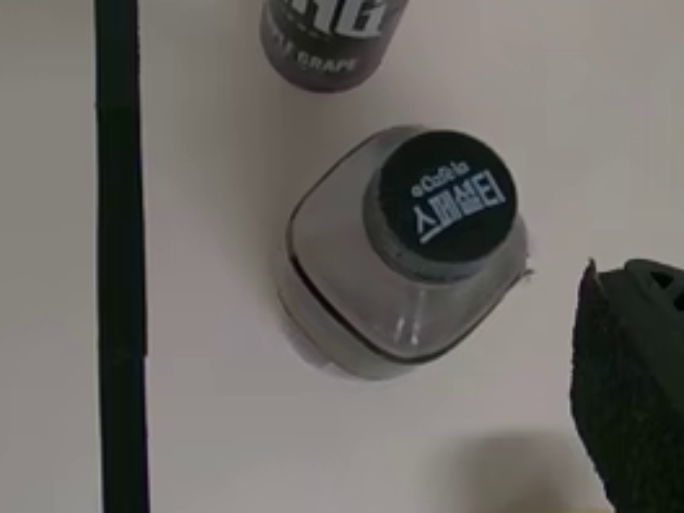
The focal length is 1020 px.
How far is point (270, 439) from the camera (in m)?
0.413
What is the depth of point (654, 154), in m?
0.464
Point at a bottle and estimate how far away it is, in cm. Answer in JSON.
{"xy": [405, 255], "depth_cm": 27.1}
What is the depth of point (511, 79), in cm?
46.5
